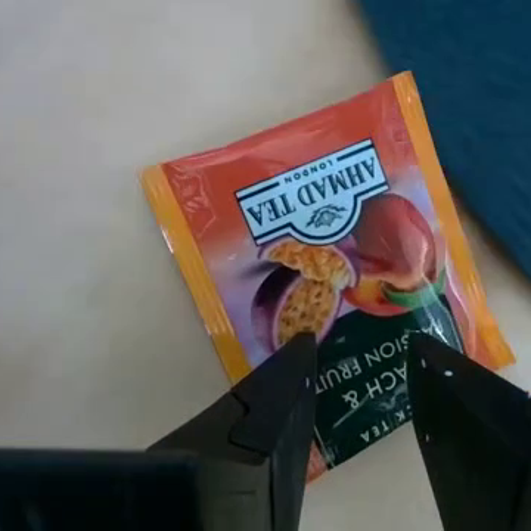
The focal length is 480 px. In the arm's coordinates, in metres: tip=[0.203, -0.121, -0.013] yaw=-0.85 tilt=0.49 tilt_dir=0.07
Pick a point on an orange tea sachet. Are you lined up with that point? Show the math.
Orange tea sachet: pixel (320, 280)
Spot straight below the gripper: (346, 353)
Error right in the picture ≈ -0.007 m
Error up in the picture ≈ 0.017 m
Picture right, in the arm's axes = (cos(yaw), sin(yaw)) = (cos(-0.85), sin(-0.85)) = (0.660, -0.751)
Picture up, in the arm's axes = (-sin(yaw), cos(yaw)) = (0.751, 0.660)
Move = error right × picture right + error up × picture up = -0.007 × (0.660, -0.751) + 0.017 × (0.751, 0.660) = (0.008, 0.016) m
Target = tip + move = (0.203, -0.121) + (0.008, 0.016) = (0.211, -0.105) m
Length of the move = √(0.008² + 0.016²) = 0.018 m
Lined up (within 0.02 m)? 0.018 < 0.02, so yes
